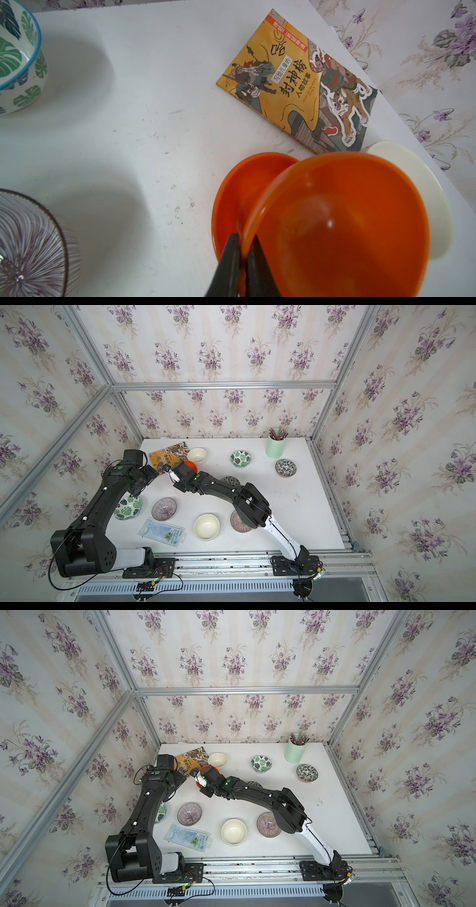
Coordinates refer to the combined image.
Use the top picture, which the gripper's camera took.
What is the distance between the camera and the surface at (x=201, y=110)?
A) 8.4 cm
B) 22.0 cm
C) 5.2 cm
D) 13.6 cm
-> B
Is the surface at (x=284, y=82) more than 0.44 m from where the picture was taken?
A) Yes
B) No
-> B
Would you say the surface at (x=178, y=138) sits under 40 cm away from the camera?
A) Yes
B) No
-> A
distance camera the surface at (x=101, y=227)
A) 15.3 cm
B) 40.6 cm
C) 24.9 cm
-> A
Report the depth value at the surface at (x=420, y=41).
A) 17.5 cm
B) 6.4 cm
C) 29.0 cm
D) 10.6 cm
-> C
